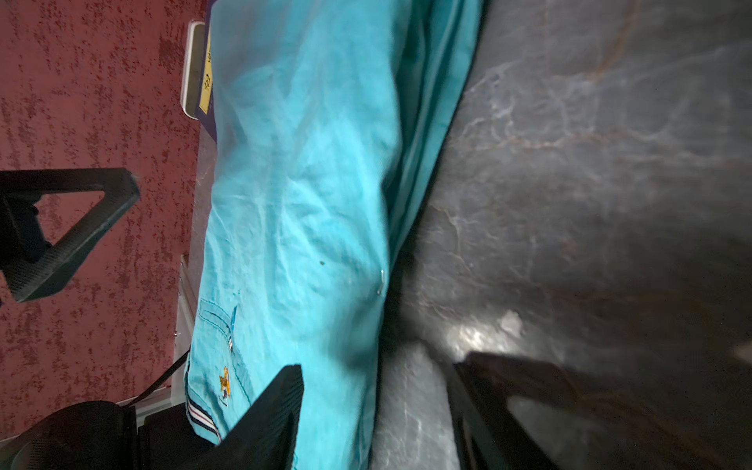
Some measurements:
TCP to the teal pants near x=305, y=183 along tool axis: 5.4 cm.
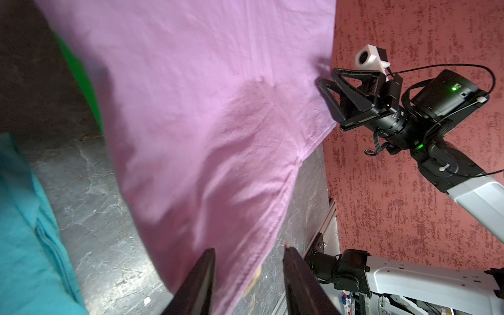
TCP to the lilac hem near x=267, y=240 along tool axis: 1.4 cm.
